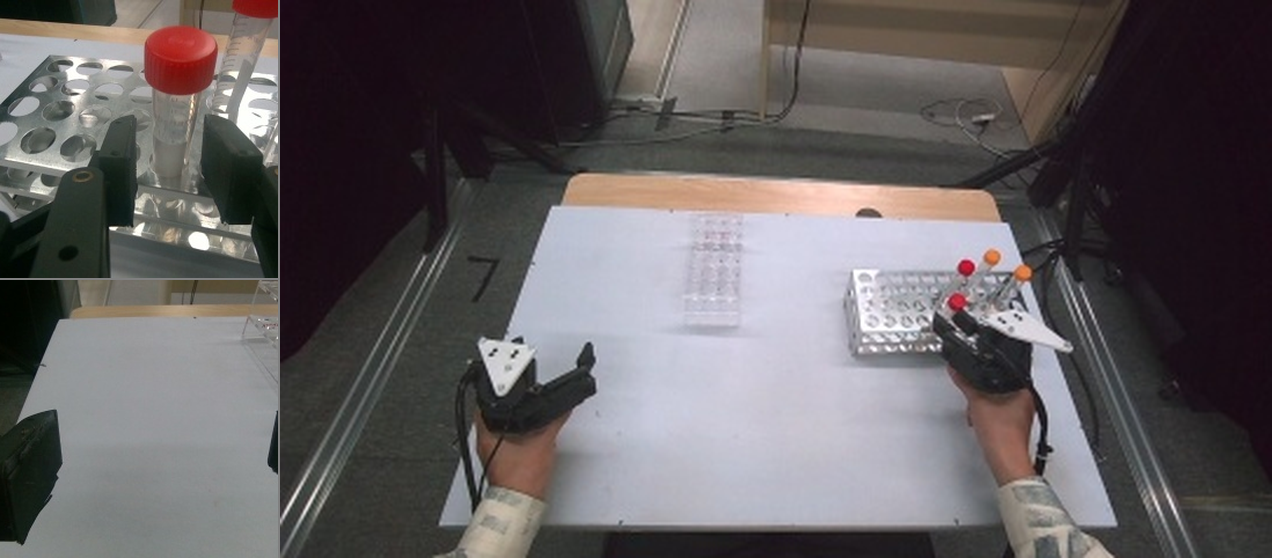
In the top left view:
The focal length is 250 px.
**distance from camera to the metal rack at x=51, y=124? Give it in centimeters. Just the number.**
14.0

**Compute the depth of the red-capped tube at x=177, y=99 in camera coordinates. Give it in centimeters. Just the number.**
7.4

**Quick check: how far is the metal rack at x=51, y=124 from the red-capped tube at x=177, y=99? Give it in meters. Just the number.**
0.088

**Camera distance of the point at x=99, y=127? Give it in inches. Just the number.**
5.3

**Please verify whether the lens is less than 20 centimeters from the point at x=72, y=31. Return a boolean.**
false

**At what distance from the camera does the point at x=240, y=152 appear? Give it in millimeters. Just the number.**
73

